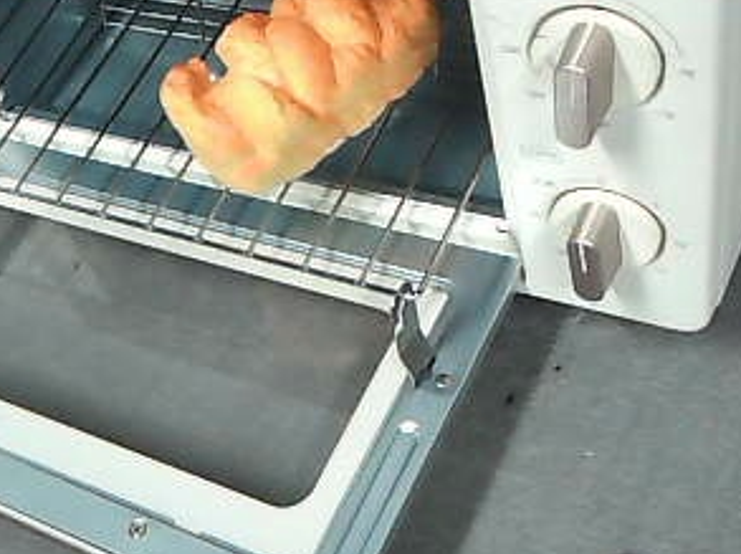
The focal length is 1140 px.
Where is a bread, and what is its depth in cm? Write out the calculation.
Location: (297, 64)
Opposite edges: (269, 8), (361, 132)
Span in pixels = √((361 - 269)² + (132 - 8)²) = 154 px
Actual span ≈ 5.5 cm
Depth = focal length × actual span / span in pixels = 1140 × 5.5 / 154 = 40.7 cm
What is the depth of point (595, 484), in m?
0.405
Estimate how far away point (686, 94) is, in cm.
30.7
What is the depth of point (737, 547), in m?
0.377
